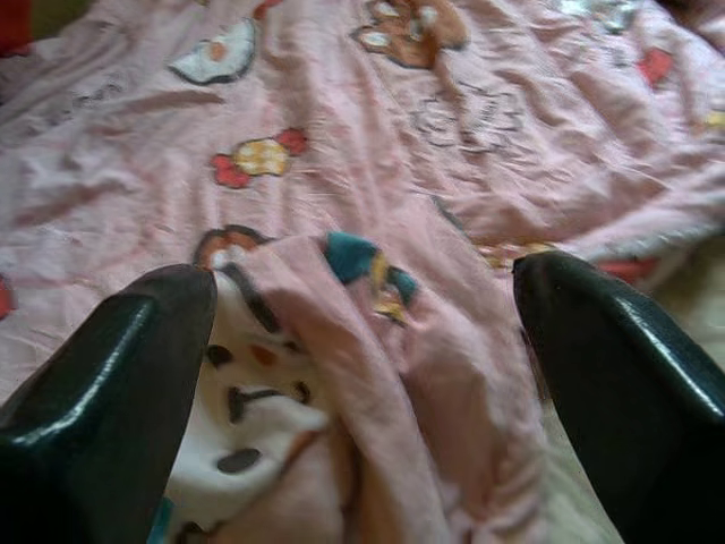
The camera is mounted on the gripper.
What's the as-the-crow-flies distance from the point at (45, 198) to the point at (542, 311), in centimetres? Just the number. 42.5
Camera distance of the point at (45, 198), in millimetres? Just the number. 382
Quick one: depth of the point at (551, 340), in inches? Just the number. 3.5
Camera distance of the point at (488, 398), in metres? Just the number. 0.243
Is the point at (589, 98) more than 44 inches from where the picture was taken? No
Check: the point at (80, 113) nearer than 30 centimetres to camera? No
